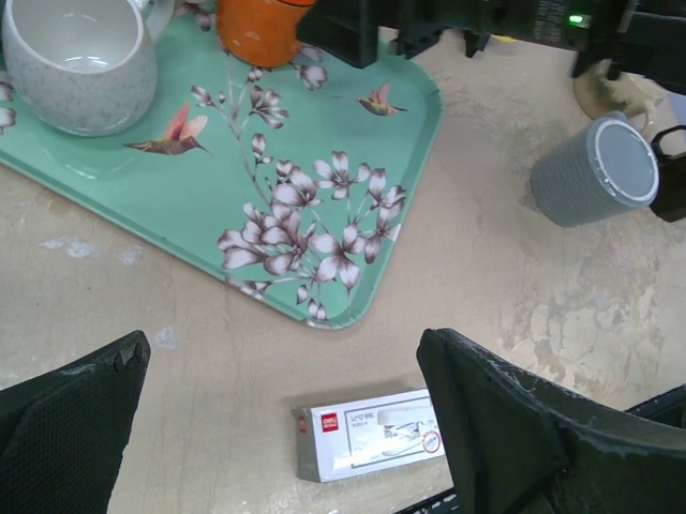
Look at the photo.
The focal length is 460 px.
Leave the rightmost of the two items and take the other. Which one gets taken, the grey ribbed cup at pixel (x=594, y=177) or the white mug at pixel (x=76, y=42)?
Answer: the white mug
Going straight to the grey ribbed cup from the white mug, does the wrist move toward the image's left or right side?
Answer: right
